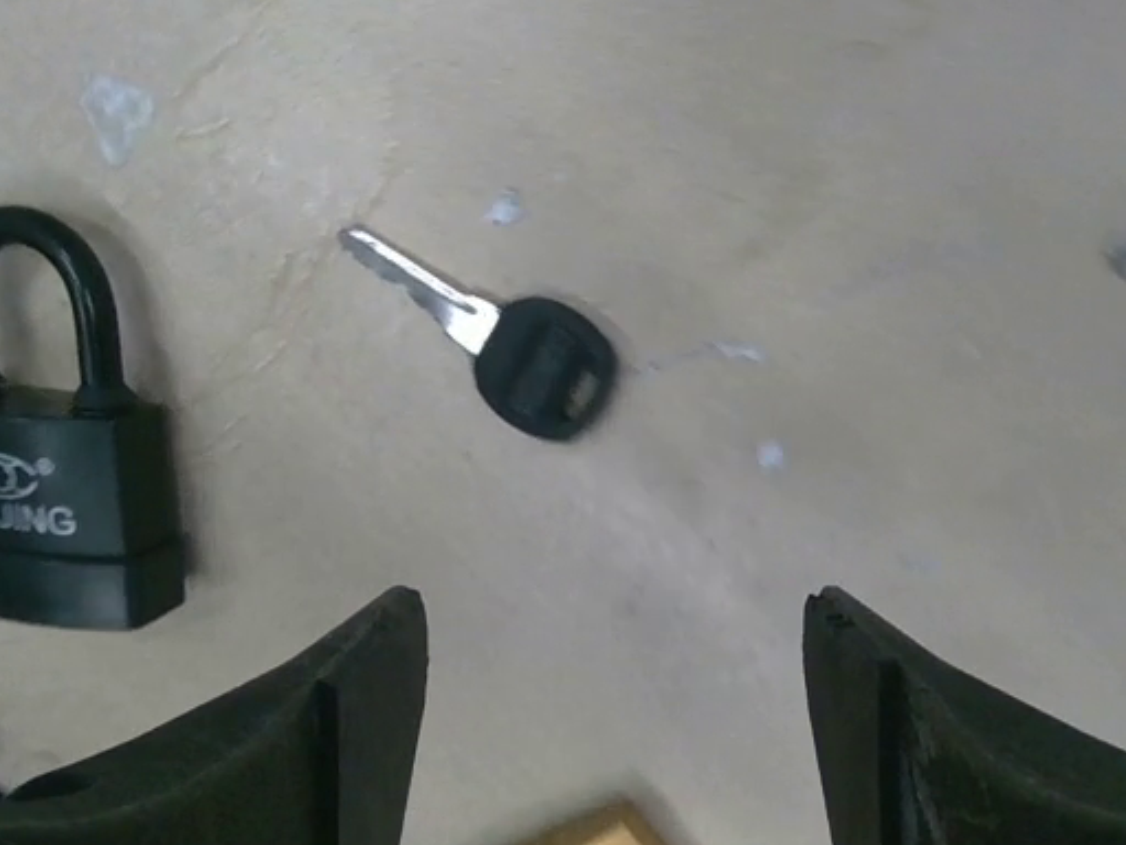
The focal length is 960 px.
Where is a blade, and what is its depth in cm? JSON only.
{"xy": [460, 309], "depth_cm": 19.5}
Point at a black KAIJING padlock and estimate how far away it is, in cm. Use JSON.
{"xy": [53, 546], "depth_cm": 20.4}
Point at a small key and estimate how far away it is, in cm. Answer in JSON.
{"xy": [546, 359], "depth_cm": 19.0}
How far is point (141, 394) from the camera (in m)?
0.217
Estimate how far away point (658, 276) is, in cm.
18.4
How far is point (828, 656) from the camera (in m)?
0.133
